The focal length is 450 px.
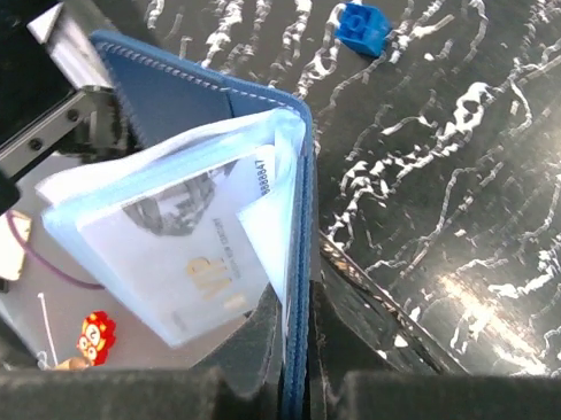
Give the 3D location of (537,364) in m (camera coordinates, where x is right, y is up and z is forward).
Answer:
(0.213, -0.128, 0.354)

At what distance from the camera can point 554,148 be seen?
0.355 m

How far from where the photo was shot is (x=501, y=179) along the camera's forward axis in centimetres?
37.6

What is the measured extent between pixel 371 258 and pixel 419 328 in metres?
0.080

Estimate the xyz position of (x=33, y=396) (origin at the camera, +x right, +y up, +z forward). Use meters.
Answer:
(-0.018, -0.013, 0.032)

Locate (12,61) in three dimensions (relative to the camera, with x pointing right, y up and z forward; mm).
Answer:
(-105, 58, 184)

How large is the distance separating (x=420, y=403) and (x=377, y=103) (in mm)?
434

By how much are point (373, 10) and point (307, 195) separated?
345 millimetres

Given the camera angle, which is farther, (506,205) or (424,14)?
(424,14)

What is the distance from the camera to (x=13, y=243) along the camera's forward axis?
30.36 inches

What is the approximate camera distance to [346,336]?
3.68 inches

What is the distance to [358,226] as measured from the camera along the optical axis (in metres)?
0.447

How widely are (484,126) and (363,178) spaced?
11.9 cm

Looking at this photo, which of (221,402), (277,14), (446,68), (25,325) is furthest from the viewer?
(25,325)

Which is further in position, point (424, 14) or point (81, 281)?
point (81, 281)

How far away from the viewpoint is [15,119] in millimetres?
195

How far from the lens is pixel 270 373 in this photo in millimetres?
75

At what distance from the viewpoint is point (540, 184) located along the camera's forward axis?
1.178ft

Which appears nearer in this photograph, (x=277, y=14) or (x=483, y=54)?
(x=483, y=54)

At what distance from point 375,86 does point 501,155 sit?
137 mm

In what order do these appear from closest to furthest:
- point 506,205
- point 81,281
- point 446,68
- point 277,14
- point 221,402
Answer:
point 221,402
point 506,205
point 446,68
point 277,14
point 81,281

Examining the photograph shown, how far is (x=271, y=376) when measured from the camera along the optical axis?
0.242 feet

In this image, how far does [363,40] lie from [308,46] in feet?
0.275
